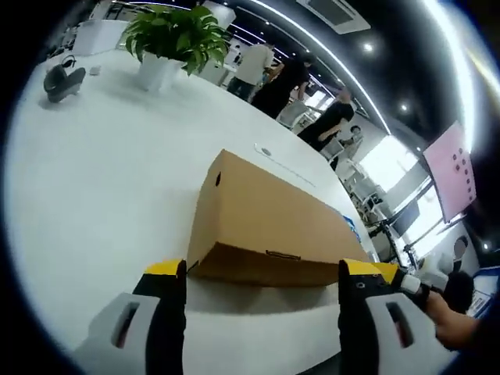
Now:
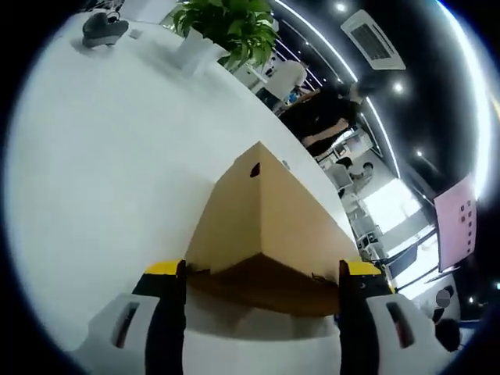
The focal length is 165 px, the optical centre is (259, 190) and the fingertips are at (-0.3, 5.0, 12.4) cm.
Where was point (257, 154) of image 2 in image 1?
[221, 163]
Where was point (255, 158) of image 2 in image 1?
[219, 167]
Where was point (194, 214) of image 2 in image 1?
[187, 219]
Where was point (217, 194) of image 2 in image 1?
[201, 200]
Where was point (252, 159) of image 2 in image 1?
[218, 169]
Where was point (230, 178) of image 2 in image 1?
[206, 186]
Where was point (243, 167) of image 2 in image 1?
[212, 176]
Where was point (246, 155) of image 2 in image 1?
[214, 165]
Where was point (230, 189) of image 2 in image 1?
[206, 196]
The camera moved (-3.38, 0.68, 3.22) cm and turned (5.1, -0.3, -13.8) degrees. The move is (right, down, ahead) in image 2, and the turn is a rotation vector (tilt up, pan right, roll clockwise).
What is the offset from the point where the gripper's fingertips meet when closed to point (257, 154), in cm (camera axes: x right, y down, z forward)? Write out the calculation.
In image 1: (221, 163)
Lens distortion: small
Without the rotation = (221, 163) rotated by (-5.1, 0.3, 13.8) degrees = (228, 170)
Shift in x = 228 - 257 = -29 px
Pixels from centre = 228 - 259 = -31 px
Depth = (focal length · move right - pixels from centre · move ahead) / shift = (165 · (-3.38) - (-31) · 3.22) / (-29) = (-557.7 - (-99.82)) / (-29) = -457.88 / (-29) = 15.8 cm
Right of the camera = (x - centre x) · depth / focal length = (257 - 259) · 15.8 / 165 = -0.2 cm
Down from the camera = (y - centre y) · depth / focal length = (154 - 190) · 15.8 / 165 = -3.4 cm
From the fingertips = (right, down, depth) - fingertips = (-0.2, -3.4, 15.8) - (-0.3, 5.0, 12.4) = (0.1, -8.4, 3.4) cm
Between the fingers? no
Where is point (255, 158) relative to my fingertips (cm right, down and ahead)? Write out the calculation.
In image 1: (219, 167)
Lens distortion: small
Without the rotation = (219, 167) rotated by (-5.1, 0.3, 13.8) degrees = (225, 173)
Shift in x = 225 - 255 = -30 px
Pixels from centre = 225 - 259 = -34 px
Depth = (focal length · move right - pixels from centre · move ahead) / shift = (165 · (-3.38) - (-34) · 3.22) / (-30) = (-557.7 - (-109.48)) / (-30) = -448.22 / (-30) = 14.9 cm
Right of the camera = (x - centre x) · depth / focal length = (255 - 259) · 14.9 / 165 = -0.4 cm
Down from the camera = (y - centre y) · depth / focal length = (158 - 190) · 14.9 / 165 = -2.9 cm
From the fingertips = (right, down, depth) - fingertips = (-0.4, -2.9, 14.9) - (-0.3, 5.0, 12.4) = (-0.1, -7.9, 2.5) cm
Between the fingers? no
